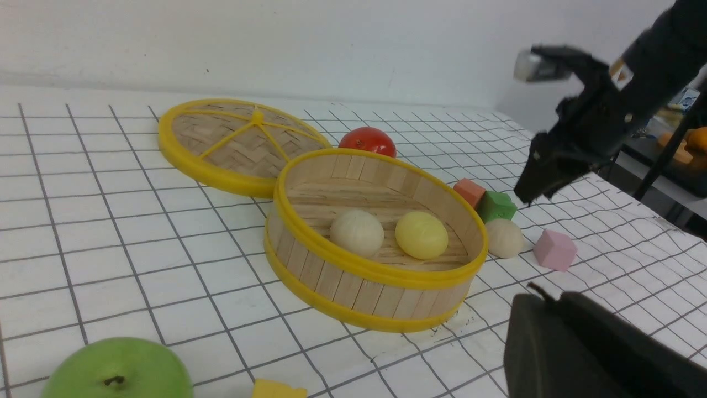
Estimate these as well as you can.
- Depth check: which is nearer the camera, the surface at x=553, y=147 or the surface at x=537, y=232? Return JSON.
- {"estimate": "surface at x=553, y=147"}
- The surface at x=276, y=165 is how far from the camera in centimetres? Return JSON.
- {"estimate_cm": 58.5}
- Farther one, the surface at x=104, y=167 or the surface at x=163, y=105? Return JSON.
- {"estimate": "surface at x=163, y=105"}
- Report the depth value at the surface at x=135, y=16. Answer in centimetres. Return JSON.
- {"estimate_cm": 64.8}
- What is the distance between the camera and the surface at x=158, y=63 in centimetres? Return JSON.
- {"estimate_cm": 70.0}
